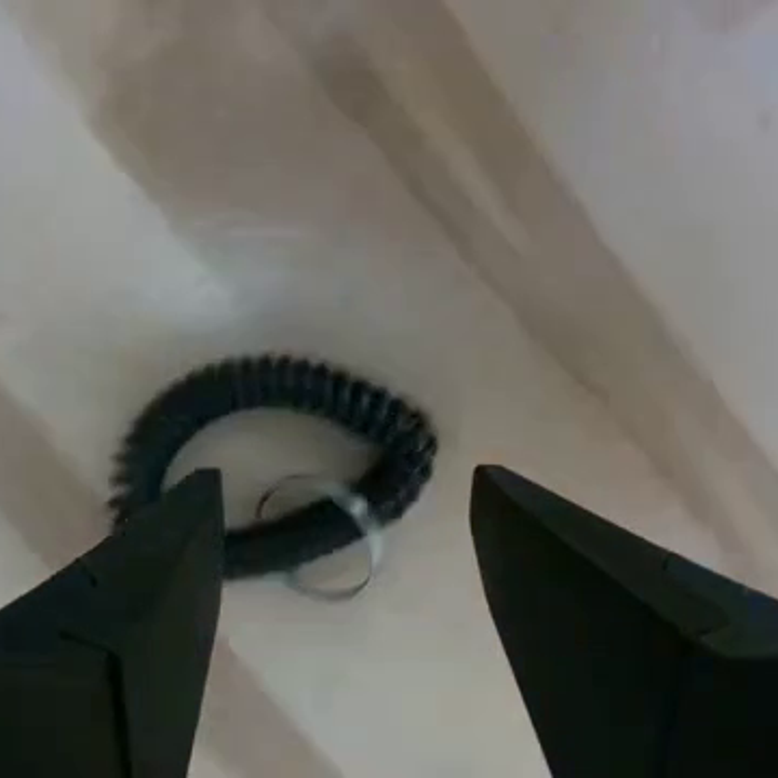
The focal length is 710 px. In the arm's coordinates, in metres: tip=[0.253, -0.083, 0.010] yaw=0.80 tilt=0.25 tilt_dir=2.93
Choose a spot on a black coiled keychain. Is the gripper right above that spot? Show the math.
Black coiled keychain: at (277, 441)
Where the gripper would land: (365, 479)
Offset right in the image ≈ -0.017 m
Offset up in the image ≈ 0.006 m
Image right, in the arm's axes = (cos(yaw), sin(yaw)) = (cos(0.80), sin(0.80)) = (0.697, 0.717)
Image up, in the arm's axes = (-sin(yaw), cos(yaw)) = (-0.717, 0.697)
Move = offset right × image right + offset up × image up = -0.017 × (0.697, 0.717) + 0.006 × (-0.717, 0.697) = (-0.016, -0.008) m
Goal = tip + move = (0.253, -0.083) + (-0.016, -0.008) = (0.237, -0.091) m
Length of the move = √((-0.016)² + (-0.008)²) = 0.018 m
Lined up (within 0.02 m)? 0.018 < 0.02, so yes
